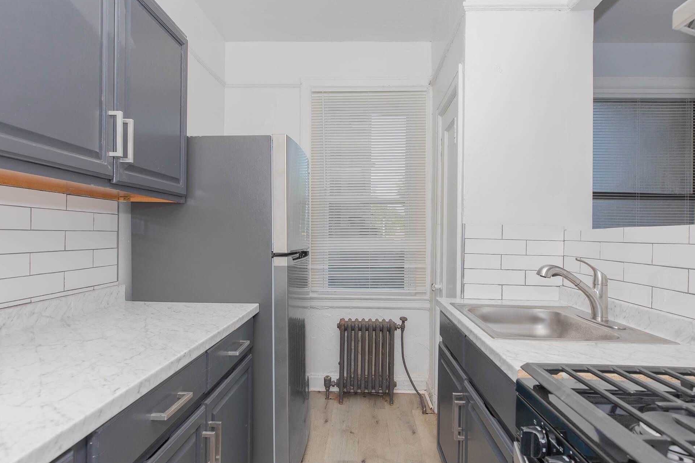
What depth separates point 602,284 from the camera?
151 cm

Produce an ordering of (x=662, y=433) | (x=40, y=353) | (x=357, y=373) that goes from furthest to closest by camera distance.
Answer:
(x=357, y=373) > (x=40, y=353) > (x=662, y=433)

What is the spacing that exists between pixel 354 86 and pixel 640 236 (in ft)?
7.62

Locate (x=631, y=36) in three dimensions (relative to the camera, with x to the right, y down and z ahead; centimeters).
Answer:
(197, -135, 275)

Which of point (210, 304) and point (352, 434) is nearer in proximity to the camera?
point (210, 304)

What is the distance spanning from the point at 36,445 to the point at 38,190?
117 cm

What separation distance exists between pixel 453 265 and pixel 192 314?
5.05 ft

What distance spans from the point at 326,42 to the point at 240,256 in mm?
2133

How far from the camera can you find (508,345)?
1.14m

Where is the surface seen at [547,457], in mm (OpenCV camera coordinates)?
(325, 368, 607)

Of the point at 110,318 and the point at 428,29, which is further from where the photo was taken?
the point at 428,29

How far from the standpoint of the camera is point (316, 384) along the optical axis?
3085 mm

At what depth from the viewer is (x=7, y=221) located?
51.1 inches

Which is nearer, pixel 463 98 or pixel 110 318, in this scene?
pixel 110 318

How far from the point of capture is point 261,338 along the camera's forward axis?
184cm

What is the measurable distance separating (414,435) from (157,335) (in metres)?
1.84

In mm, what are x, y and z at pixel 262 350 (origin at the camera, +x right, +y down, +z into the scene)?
(-410, 576, 1835)

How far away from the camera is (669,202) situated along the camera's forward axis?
2694 mm

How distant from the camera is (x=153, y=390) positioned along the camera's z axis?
0.94 metres

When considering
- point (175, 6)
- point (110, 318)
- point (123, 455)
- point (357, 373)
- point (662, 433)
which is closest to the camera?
point (662, 433)

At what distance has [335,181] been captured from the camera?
3.15 m

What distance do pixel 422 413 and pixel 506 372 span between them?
75.6 inches

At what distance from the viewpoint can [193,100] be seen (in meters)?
2.57
